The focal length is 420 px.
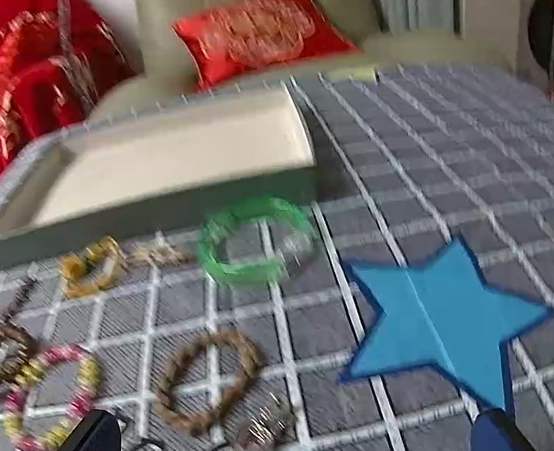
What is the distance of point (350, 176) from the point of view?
13.51 inches

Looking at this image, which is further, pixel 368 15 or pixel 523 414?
pixel 368 15

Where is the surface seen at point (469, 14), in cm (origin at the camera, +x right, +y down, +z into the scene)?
(60.9, -72.0, 113.9)

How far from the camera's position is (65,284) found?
0.285 m

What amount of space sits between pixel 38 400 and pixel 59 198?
25.4cm

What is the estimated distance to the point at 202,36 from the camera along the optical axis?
42.22 inches

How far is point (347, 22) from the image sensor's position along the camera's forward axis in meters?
1.267

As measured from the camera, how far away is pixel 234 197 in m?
0.303

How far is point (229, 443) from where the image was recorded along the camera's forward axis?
16.9 centimetres

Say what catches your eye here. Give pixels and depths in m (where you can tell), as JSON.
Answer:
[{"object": "pink-and-yellow bead bracelet", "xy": [52, 399]}, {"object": "braided tan ring", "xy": [208, 382]}, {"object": "yellow bracelet", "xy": [93, 267]}, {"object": "green bangle", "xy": [258, 240]}, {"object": "shallow open box", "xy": [176, 160], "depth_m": 0.409}]

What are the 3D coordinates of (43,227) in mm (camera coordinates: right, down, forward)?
(-190, -5, 303)

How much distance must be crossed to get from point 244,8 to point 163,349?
44.15 inches

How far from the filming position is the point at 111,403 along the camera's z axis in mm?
195

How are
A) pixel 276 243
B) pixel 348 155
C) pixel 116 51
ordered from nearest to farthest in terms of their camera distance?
pixel 276 243 < pixel 348 155 < pixel 116 51

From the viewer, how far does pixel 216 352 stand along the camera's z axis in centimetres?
21.5

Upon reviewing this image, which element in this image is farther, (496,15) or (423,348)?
(496,15)

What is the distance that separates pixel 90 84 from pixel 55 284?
1.153 metres

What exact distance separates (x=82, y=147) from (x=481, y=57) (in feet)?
2.862
